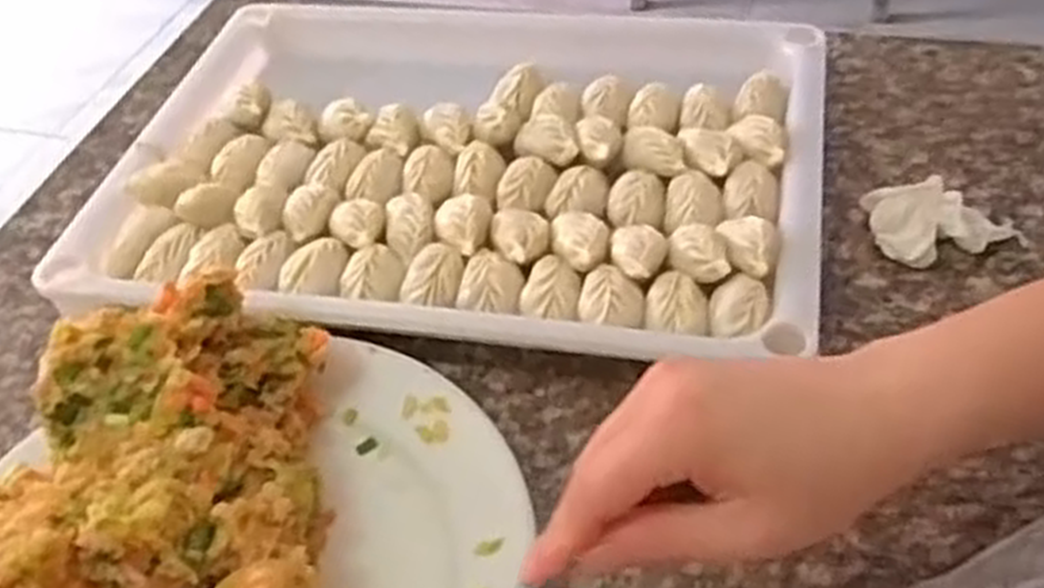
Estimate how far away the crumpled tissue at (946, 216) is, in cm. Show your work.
Edge pixels: (885, 257), (1011, 224)
Real size ≈ 6.7 cm
Size in the image = sqrt((1011 - 885)^2 + (257 - 224)^2) = 130 px
Focal length ≈ 1060 px
Distance from the camera = focal length * real size / size in the image = 1060 * 6.7 / 130 = 54.6 cm
